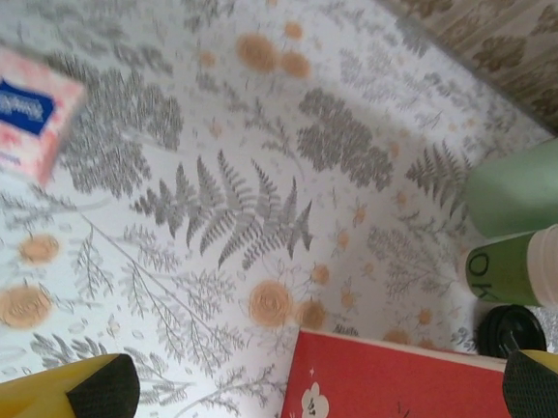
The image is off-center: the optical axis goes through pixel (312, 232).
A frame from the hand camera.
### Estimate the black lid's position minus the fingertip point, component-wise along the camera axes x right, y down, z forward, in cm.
(23.7, 8.3, 36.0)

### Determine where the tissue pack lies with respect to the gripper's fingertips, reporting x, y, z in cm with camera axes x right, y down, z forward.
(-18.0, -12.1, 15.1)

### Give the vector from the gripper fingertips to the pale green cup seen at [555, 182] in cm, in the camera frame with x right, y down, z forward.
(24.8, -8.5, 29.1)

